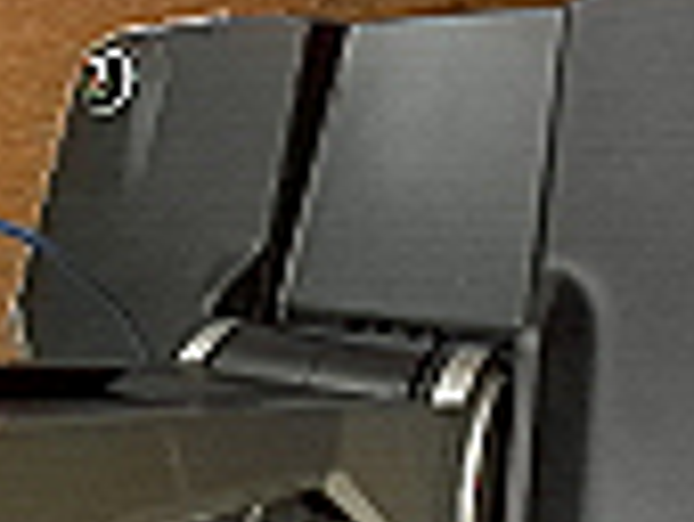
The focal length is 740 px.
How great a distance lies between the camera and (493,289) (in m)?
0.458

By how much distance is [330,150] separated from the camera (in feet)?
1.793

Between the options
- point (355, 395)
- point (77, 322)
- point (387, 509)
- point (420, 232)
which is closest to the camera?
point (387, 509)

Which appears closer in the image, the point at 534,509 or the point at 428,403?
the point at 428,403

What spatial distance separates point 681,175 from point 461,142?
0.155 meters

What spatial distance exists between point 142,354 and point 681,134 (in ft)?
1.254

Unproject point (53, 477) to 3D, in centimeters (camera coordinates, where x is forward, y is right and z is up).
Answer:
(16.9, -6.4, -4.8)

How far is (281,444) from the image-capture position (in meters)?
0.246

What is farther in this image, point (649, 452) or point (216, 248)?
point (216, 248)

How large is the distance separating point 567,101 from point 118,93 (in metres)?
0.354

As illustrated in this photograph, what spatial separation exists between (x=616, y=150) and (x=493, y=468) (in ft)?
0.643

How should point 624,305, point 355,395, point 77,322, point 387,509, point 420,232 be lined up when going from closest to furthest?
point 387,509 < point 355,395 < point 624,305 < point 420,232 < point 77,322

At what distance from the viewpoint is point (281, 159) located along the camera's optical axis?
1.729 feet

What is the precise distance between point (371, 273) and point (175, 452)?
0.316 meters

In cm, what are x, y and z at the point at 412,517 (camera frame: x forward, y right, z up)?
(32.0, 2.8, -11.0)

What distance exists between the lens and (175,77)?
584mm

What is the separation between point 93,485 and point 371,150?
390mm

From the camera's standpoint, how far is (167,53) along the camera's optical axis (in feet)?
1.946

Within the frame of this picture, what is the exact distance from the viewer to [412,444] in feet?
1.040

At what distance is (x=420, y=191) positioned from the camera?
511 mm

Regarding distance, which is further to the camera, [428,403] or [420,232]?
[420,232]

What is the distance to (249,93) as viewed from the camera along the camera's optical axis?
55.1cm

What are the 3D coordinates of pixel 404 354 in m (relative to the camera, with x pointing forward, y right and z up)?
(0.370, 0.029, -0.047)
